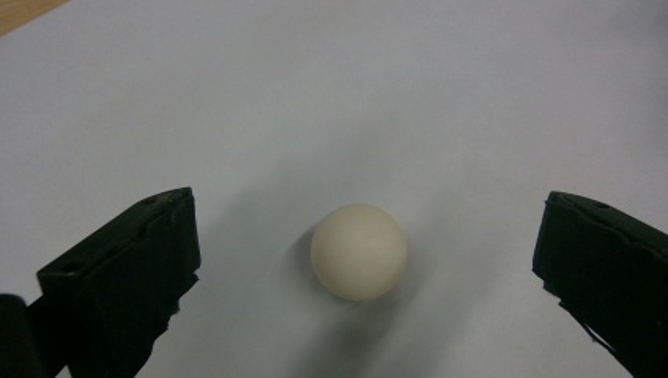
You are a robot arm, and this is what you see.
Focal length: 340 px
Of pixel (37, 232) and the white ball located at (358, 252), the one farther from the camera is pixel (37, 232).
Subtracting the depth of pixel (319, 334) from that of pixel (643, 112) gives 5.2 centimeters.
Comparing pixel (155, 290) with pixel (536, 151), the nearer to the camera is pixel (155, 290).
The range from the camera to pixel (262, 46) is 22.6 centimeters.
Seen from the camera, pixel (24, 167) lies at a depth of 18.6 centimeters.
